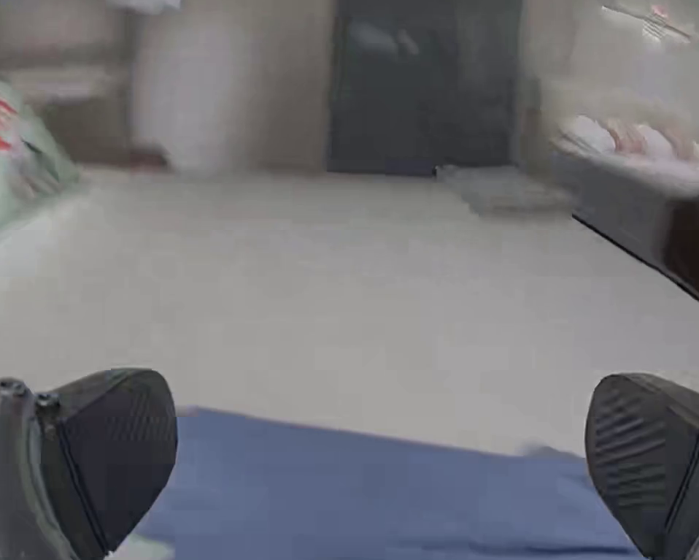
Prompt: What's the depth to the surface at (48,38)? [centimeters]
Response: About 142.8 cm.

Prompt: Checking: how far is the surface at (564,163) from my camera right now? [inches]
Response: It's 95.5 in away.

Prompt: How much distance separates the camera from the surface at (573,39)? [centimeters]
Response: It's 247.9 cm away.

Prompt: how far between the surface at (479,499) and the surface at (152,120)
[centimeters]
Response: It comes to 292.6 cm.

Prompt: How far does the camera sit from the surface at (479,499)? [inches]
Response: Looks like 13.8 in.

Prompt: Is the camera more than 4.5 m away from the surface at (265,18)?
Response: Nope.

